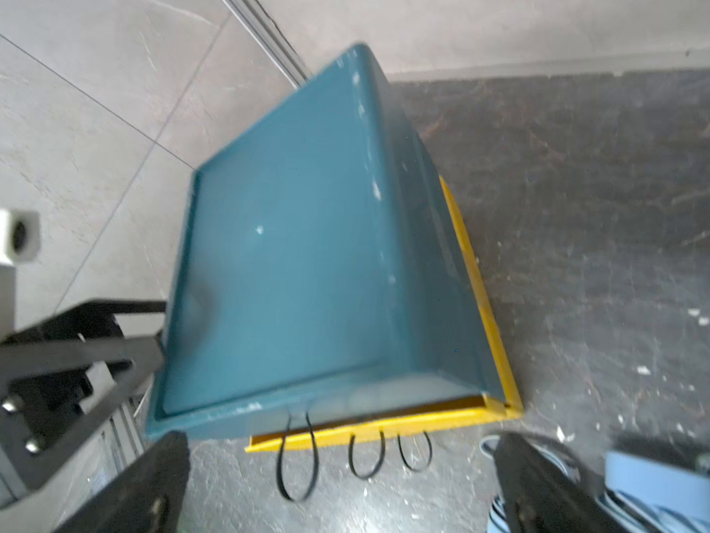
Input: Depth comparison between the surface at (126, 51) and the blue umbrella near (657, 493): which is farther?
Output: the surface at (126, 51)
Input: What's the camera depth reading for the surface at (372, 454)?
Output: around 347 millimeters
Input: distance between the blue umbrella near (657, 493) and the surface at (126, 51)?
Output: around 768 millimeters
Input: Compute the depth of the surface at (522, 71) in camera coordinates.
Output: around 410 millimeters
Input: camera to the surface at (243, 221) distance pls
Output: around 225 millimeters
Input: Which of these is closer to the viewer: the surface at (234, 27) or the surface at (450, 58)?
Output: the surface at (450, 58)
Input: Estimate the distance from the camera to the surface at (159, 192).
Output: around 595 millimeters
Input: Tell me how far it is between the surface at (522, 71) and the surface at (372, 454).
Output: around 454 millimeters
